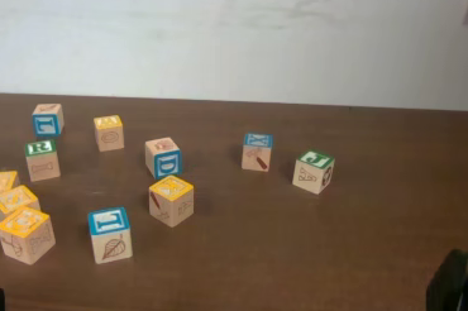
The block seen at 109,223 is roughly 1.2 inches across.
